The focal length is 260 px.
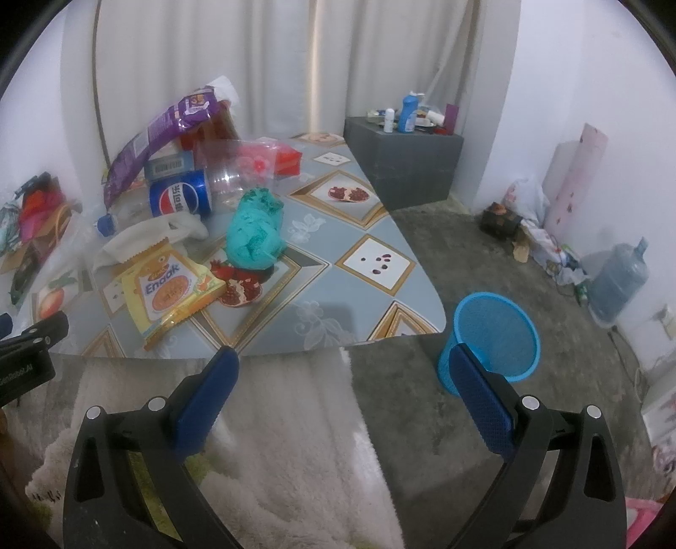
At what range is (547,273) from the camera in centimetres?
101.7

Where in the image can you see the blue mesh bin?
(494,342)

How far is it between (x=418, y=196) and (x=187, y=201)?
3.977 ft

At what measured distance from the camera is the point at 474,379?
82 millimetres

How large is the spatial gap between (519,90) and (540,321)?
3.683ft

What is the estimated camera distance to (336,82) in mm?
948

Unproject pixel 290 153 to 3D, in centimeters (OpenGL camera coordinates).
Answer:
(-7.5, 19.1, -35.3)

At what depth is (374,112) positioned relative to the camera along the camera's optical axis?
103.7cm

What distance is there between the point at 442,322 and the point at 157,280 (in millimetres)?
239

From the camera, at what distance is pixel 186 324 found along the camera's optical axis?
0.166m

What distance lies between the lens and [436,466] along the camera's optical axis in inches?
18.77

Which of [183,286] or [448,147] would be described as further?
[448,147]

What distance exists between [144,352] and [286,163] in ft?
1.033

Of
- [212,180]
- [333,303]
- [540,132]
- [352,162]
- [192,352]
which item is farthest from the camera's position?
[540,132]

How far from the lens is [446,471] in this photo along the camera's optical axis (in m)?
0.464

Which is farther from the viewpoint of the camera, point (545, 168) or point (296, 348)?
point (545, 168)

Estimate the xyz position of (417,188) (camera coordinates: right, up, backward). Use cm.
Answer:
(38.4, 45.5, -120.6)

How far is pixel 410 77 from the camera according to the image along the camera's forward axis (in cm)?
105.2
